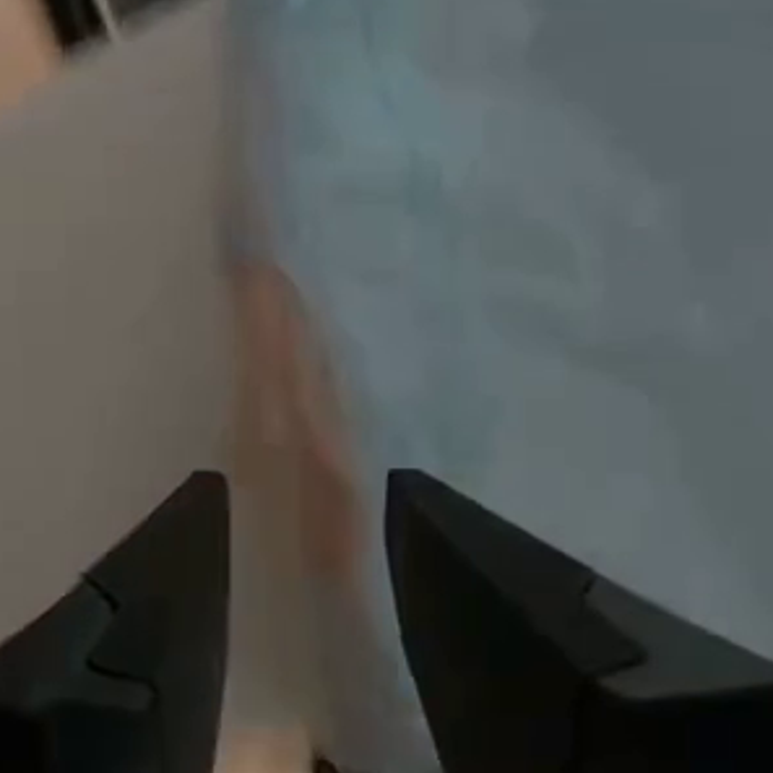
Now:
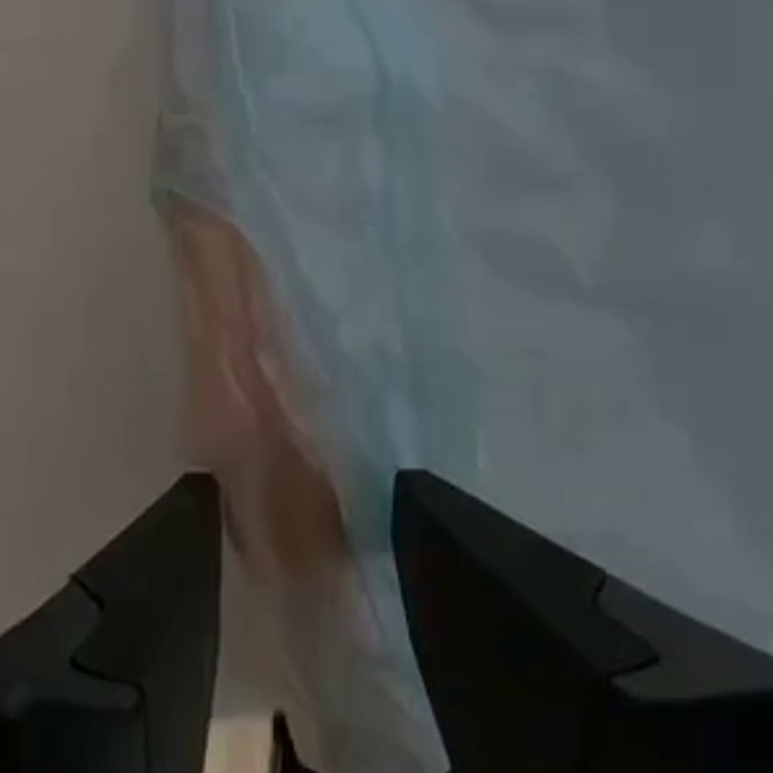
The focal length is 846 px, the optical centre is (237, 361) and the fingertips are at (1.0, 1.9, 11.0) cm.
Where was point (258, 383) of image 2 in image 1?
[298, 415]
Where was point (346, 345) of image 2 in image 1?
[375, 381]
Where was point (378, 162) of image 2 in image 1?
[410, 233]
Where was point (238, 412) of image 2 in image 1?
[281, 440]
